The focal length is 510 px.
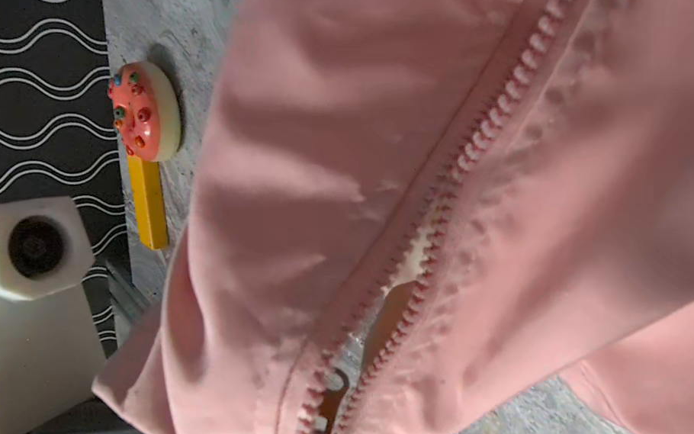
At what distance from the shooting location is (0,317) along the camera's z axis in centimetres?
17.6

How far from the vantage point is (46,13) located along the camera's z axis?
0.52 m

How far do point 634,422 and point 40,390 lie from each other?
0.649ft

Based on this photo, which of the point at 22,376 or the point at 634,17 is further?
the point at 22,376

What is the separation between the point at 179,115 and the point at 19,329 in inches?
10.12

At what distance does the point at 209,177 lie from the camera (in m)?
0.12

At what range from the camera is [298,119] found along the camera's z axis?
0.12m

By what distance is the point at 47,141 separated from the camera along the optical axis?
55.1 cm

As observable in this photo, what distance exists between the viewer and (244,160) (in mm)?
120

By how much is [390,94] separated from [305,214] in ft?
0.10

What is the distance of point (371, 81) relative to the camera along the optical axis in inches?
4.67

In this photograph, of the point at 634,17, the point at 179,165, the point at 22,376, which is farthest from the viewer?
the point at 179,165

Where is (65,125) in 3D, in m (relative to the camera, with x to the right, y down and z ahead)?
(-0.274, -0.082, 0.556)

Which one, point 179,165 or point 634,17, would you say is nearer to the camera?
point 634,17

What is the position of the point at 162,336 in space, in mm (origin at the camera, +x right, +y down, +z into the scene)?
(-43, 27, 125)

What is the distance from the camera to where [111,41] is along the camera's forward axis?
0.48 meters

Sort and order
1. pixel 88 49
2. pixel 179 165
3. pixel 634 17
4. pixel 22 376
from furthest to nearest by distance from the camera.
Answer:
pixel 88 49
pixel 179 165
pixel 22 376
pixel 634 17

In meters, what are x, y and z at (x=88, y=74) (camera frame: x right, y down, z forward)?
(-0.250, -0.129, 0.554)

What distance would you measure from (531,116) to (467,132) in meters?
0.02

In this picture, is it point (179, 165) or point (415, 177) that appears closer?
point (415, 177)

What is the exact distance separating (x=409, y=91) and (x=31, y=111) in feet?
1.71

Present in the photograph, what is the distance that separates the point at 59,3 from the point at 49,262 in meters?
0.42

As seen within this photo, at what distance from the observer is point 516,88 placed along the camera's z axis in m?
0.12
